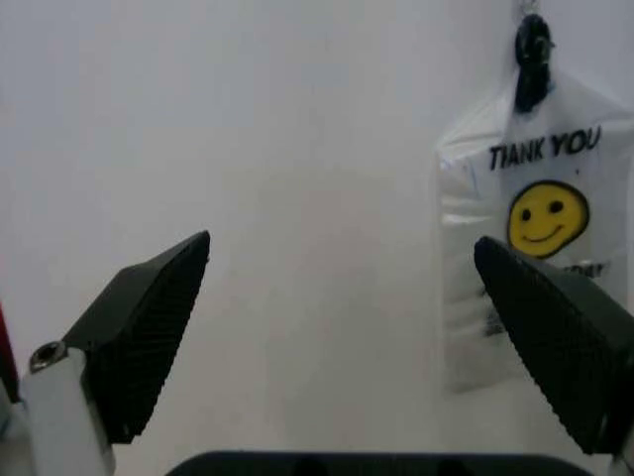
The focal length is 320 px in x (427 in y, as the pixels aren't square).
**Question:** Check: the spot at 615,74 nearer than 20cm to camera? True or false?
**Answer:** false

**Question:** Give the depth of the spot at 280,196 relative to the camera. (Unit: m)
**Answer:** 0.464m

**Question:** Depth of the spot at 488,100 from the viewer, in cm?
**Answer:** 46.1cm

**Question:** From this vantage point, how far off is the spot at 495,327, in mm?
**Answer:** 499mm

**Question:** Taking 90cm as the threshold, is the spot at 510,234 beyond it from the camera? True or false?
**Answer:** false

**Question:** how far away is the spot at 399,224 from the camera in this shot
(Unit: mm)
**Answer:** 477mm

